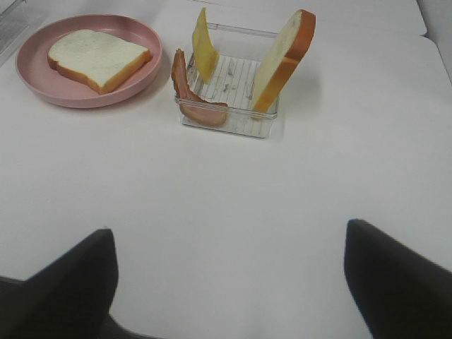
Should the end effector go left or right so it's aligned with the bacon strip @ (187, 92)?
left
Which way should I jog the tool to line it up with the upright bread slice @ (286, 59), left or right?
right
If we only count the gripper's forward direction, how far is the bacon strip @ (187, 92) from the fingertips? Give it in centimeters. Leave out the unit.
36.3
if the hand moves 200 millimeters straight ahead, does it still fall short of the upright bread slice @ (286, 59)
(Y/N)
Y.
